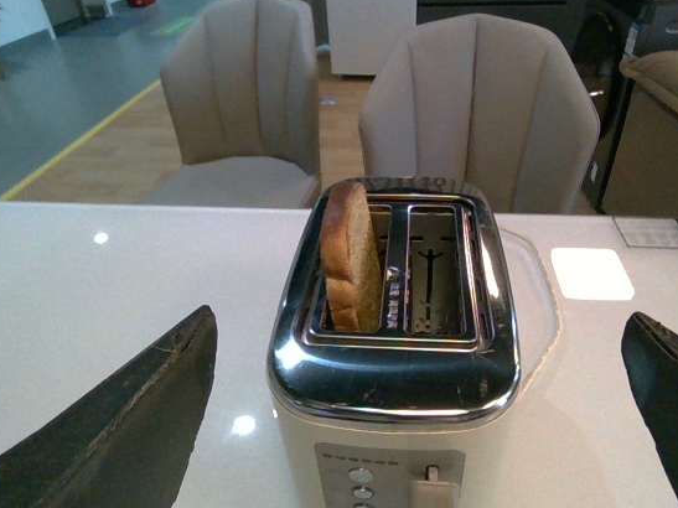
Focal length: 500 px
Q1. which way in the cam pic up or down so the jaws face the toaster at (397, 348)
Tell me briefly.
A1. Down, in the camera frame.

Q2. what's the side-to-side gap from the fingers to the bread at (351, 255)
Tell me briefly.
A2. Probably 1.0 inches to the left.

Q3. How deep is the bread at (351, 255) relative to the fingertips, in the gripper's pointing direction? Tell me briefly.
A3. About 7.8 inches.

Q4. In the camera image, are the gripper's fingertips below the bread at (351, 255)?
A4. Yes.

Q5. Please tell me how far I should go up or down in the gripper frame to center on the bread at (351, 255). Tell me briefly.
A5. Move the gripper 4.7 inches down.

